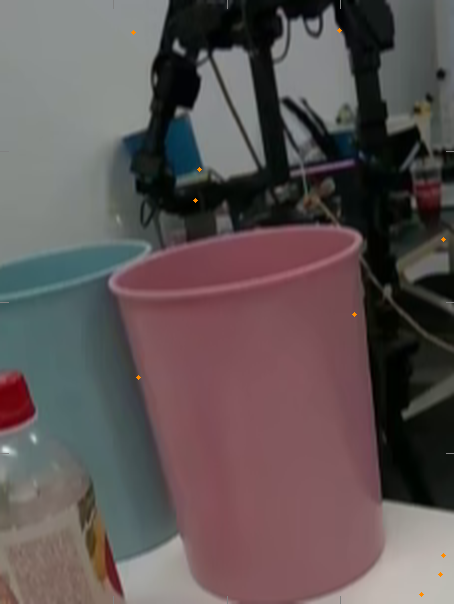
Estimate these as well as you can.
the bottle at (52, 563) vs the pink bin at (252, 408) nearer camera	The bottle
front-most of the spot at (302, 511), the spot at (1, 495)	The spot at (1, 495)
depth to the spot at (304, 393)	0.46 m
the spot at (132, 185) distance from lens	2.31 m
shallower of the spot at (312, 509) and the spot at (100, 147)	The spot at (312, 509)
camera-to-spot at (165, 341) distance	0.46 m
